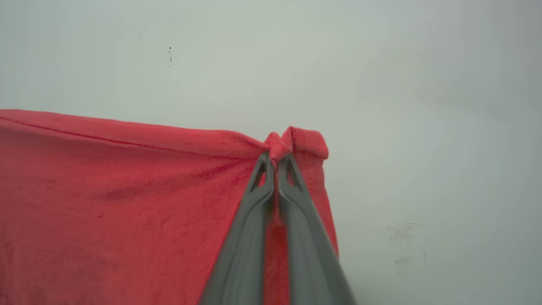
Looking through the camera, point (346,150) is about 554 mm away.
Going straight from point (176,16) to point (346,150) covers 546 mm.
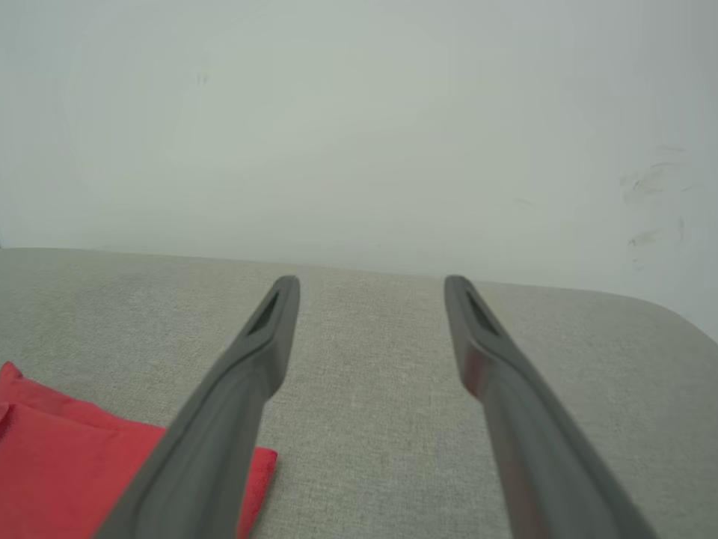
Looking through the camera, the garment near (39,464) is about 216 mm away.
Going straight from the garment near (39,464) to point (277,116) covers 558 mm.
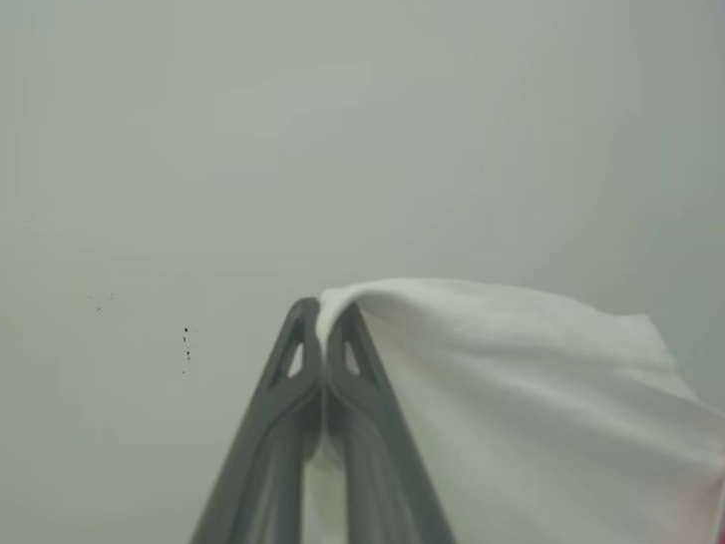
Looking through the camera, the pale wall near (3,184) is about 456 mm away.
Going straight from the pale wall near (3,184) to point (541,166) covers 669 mm.
